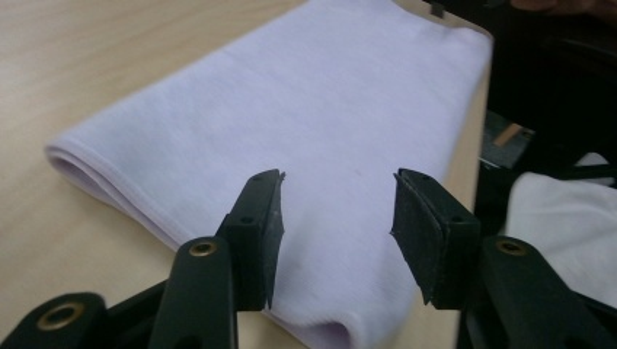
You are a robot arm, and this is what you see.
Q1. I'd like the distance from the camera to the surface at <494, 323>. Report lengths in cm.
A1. 6.4 centimetres, roughly.

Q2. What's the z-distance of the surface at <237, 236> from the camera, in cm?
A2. About 7.3 centimetres from the camera.

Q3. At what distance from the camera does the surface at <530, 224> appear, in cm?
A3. Looks like 27.8 centimetres.

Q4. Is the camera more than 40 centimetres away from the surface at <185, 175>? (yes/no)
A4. No

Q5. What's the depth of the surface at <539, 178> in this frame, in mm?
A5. 325 millimetres from the camera.

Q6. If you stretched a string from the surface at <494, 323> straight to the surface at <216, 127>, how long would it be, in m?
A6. Roughly 0.187 metres.

